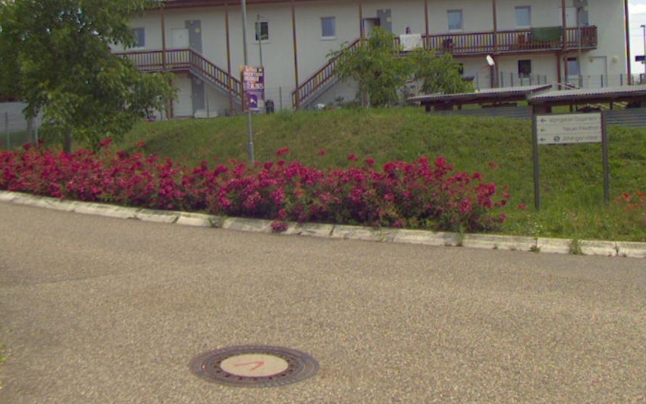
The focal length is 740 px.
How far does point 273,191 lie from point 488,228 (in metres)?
3.40

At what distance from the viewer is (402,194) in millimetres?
11472

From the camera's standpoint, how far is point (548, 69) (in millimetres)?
41554

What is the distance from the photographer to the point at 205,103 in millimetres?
41543

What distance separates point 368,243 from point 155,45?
33.8 meters

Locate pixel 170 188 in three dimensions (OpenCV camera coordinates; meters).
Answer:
(-2.73, -0.23, 13.20)

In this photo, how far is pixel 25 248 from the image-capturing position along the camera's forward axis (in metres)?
9.36

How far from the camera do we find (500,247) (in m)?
10.3

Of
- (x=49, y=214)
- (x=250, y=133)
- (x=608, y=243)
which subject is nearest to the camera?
(x=608, y=243)

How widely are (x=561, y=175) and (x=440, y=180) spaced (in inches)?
132

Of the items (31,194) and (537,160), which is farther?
(31,194)

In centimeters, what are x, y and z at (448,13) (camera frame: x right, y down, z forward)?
(691, -1006, 4121)

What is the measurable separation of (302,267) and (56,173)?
29.8 ft

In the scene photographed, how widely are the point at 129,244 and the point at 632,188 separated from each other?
8.91m

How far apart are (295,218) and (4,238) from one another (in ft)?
14.4

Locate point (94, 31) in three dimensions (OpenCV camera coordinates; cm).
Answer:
(-654, -467, 2070)

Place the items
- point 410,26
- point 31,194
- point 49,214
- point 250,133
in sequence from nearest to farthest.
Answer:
1. point 49,214
2. point 31,194
3. point 250,133
4. point 410,26

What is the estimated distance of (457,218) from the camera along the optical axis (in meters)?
10.9

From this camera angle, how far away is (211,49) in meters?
41.4

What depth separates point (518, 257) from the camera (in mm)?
9510

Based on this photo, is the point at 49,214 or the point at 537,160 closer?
the point at 537,160

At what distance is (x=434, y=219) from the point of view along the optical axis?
438 inches

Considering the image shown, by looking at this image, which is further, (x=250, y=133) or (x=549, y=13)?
(x=549, y=13)
